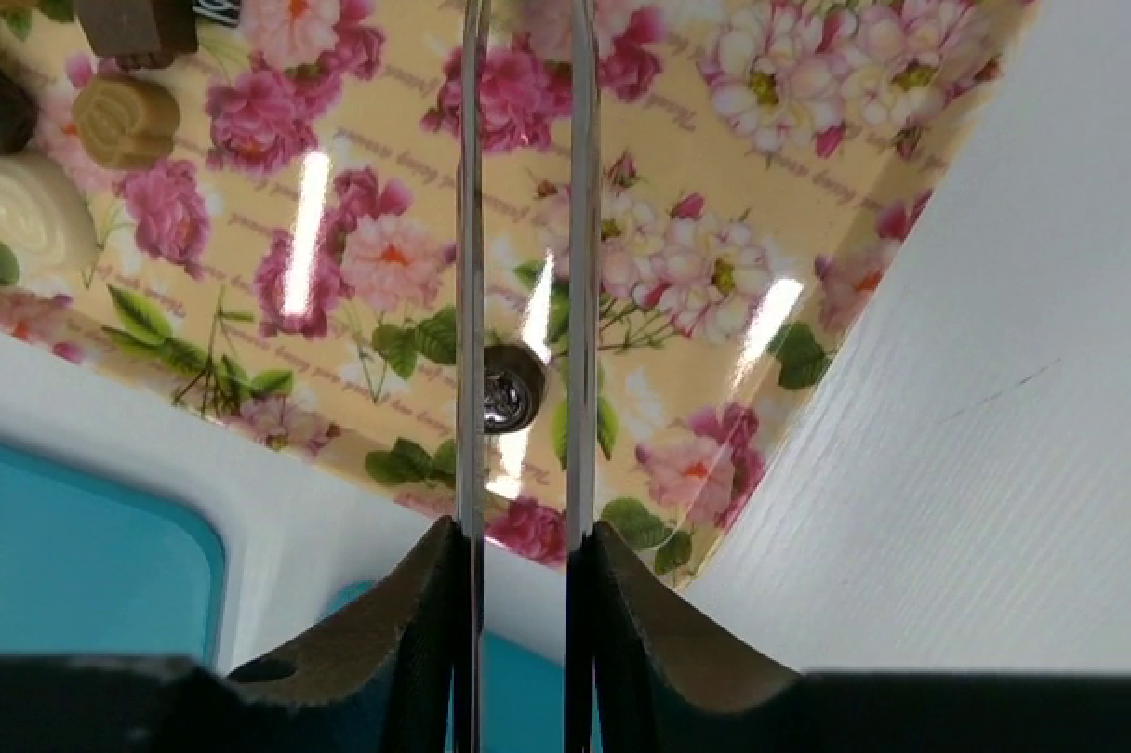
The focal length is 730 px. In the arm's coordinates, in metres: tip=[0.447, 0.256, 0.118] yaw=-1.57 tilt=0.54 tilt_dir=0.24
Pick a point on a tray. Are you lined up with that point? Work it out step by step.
Tray: at (722, 242)
Spot straight below the gripper: (571, 403)
Offset right in the image ≈ 0.043 m
Offset up in the image ≈ 0.051 m
Image right, in the arm's axes = (cos(yaw), sin(yaw)) = (cos(-1.57), sin(-1.57)) = (0.001, -1.000)
Image up, in the arm's axes = (-sin(yaw), cos(yaw)) = (1.000, 0.001)
Move = offset right × image right + offset up × image up = 0.043 × (0.001, -1.000) + 0.051 × (1.000, 0.001) = (0.051, -0.043) m
New position = tip + move = (0.447, 0.256) + (0.051, -0.043) = (0.498, 0.213) m
Distance to move = √(0.051² + (-0.043)²) = 0.067 m
Lined up (within 0.02 m)? 0.067 ≥ 0.02, so no
